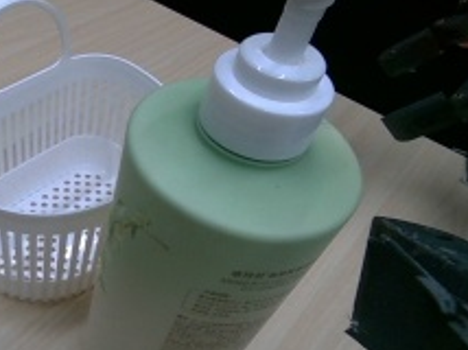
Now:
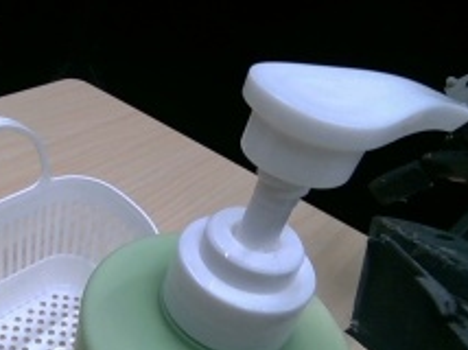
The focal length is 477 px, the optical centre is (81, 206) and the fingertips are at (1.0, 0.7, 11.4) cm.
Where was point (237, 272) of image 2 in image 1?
[268, 84]
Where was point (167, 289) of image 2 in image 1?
[203, 113]
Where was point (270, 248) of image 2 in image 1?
[296, 62]
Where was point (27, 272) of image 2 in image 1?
[52, 151]
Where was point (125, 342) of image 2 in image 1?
[169, 158]
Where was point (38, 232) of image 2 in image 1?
[60, 113]
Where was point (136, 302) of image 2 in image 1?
[176, 128]
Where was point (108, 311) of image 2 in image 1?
[151, 137]
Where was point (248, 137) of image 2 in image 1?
out of view
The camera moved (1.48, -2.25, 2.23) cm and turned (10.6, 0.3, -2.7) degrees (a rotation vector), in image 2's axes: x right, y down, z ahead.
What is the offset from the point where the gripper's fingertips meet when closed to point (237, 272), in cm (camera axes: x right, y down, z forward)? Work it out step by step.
Same point in image 1: (268, 84)
Lens distortion: small
With the camera's turn undone = (268, 84) rotated by (-10.6, -0.3, 2.7) degrees = (263, 183)
Shift in y = 183 - 272 = -89 px
Pixels from centre = 183 - 206 = -23 px
Depth = (focal length · move down - pixels from centre · move ahead) / shift = (477 · (-2.25) - (-23) · 2.23) / (-89) = (-1073.25 - (-51.29)) / (-89) = -1021.96 / (-89) = 11.5 cm
Right of the camera = (x - centre x) · depth / focal length = (237 - 81) · 11.5 / 477 = 3.8 cm
Down from the camera = (y - centre y) · depth / focal length = (272 - 206) · 11.5 / 477 = 1.6 cm
Offset = (right, down, depth) - fingertips = (3.8, 1.6, 11.5) - (1.0, 0.7, 11.4) = (2.8, 0.9, 0.1) cm
Between the fingers? maybe
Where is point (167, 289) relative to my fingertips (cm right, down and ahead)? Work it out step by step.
Same point in image 1: (203, 113)
Lens distortion: small
With the camera's turn undone = (203, 113) rotated by (-10.6, -0.3, 2.7) degrees = (200, 208)
Shift in y = 208 - 289 = -81 px
Pixels from centre = 208 - 206 = 2 px
Depth = (focal length · move down - pixels from centre · move ahead) / shift = (477 · (-2.25) - 2 · 2.23) / (-81) = (-1073.25 - 4.46) / (-81) = -1077.71 / (-81) = 13.3 cm
Right of the camera = (x - centre x) · depth / focal length = (167 - 81) · 13.3 / 477 = 2.4 cm
Down from the camera = (y - centre y) · depth / focal length = (289 - 206) · 13.3 / 477 = 2.3 cm
Offset = (right, down, depth) - fingertips = (2.4, 2.3, 13.3) - (1.0, 0.7, 11.4) = (1.4, 1.6, 1.9) cm
Between the fingers? no
